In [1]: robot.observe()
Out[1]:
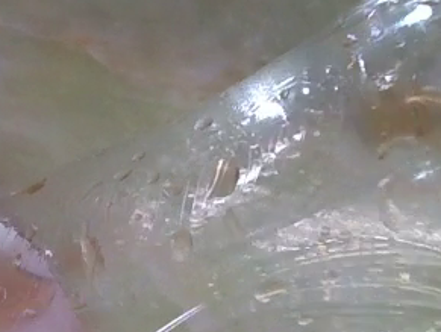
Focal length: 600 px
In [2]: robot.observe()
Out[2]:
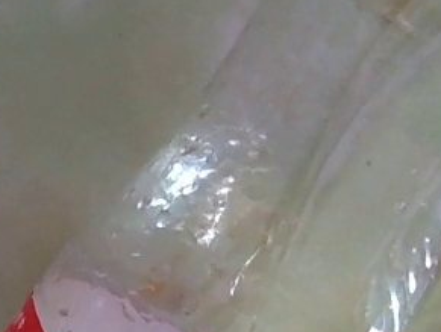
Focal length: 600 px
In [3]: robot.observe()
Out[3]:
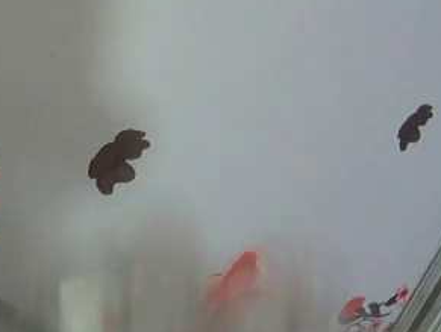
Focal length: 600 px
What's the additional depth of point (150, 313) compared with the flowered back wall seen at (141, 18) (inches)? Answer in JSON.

{"value_in": 4.2}

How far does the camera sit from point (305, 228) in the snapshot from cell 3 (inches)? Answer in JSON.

{"value_in": 18.7}

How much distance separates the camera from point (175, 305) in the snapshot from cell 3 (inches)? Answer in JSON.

{"value_in": 16.7}

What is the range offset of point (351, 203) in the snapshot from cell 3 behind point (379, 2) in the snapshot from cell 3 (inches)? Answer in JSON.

{"value_in": 3.6}

